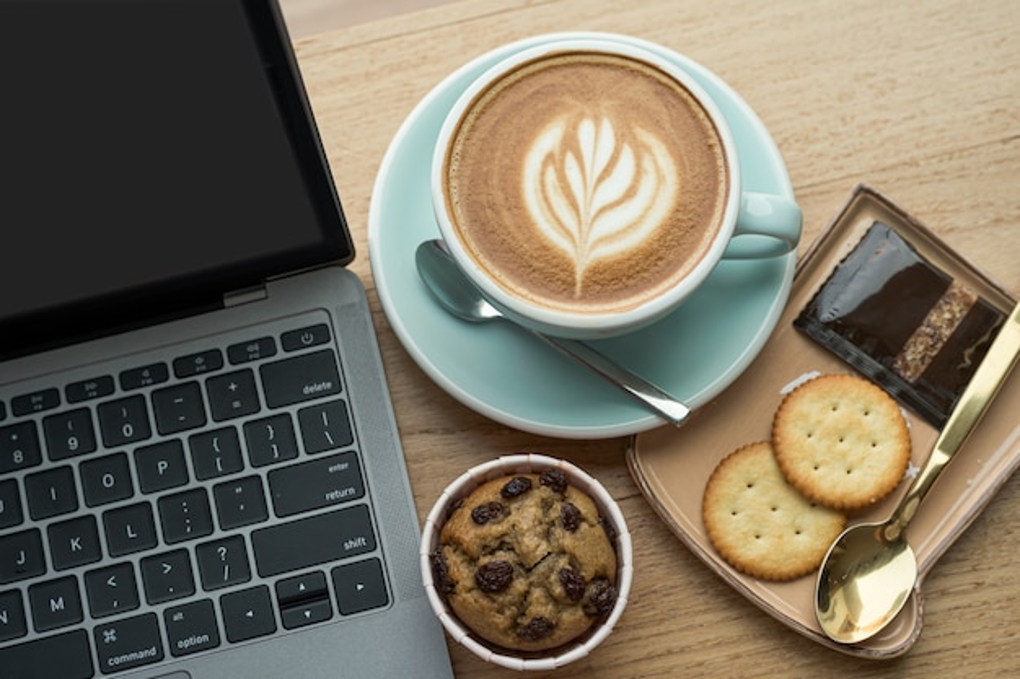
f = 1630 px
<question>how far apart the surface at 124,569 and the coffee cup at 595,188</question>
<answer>19.7 centimeters</answer>
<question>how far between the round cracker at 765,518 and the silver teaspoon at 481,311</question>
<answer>11.8 centimeters</answer>
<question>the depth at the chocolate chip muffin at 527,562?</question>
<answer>51.2 centimeters</answer>
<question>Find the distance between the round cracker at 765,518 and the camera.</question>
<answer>54.6 centimeters</answer>
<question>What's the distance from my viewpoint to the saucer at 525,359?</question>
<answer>55.4 centimeters</answer>
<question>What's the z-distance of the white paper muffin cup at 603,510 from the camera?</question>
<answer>52.5 centimeters</answer>
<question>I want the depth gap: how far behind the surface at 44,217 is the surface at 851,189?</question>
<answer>7.5 centimeters</answer>
